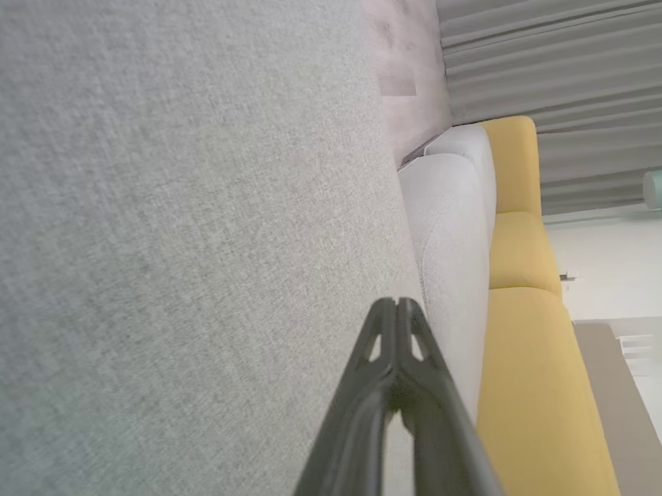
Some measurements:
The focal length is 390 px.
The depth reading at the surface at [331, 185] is 0.261m.
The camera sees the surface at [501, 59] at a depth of 3.215m.
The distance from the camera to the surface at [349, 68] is 0.330m.
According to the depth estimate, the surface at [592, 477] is 0.740m from the camera.
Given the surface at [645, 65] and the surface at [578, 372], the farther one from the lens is the surface at [645, 65].
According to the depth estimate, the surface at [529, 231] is 2.190m from the camera.
